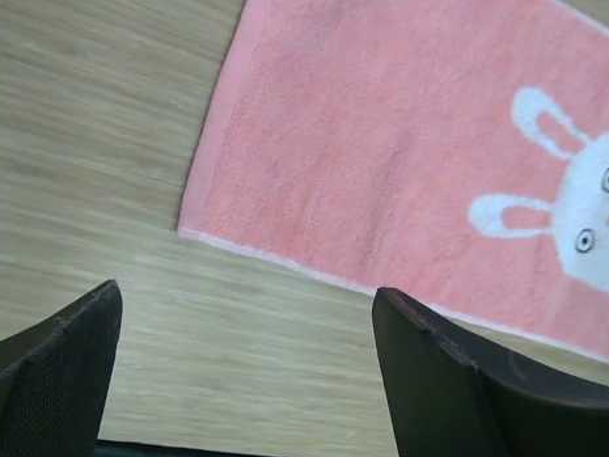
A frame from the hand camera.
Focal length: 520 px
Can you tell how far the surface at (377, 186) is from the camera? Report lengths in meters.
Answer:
0.353 m
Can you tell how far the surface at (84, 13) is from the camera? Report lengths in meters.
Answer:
0.266 m
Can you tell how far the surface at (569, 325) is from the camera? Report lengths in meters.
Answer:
0.446 m
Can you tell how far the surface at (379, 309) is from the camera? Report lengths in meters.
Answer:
0.145 m
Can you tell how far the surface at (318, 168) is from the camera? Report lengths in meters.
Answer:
0.334 m
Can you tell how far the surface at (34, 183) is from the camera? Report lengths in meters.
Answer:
0.270 m
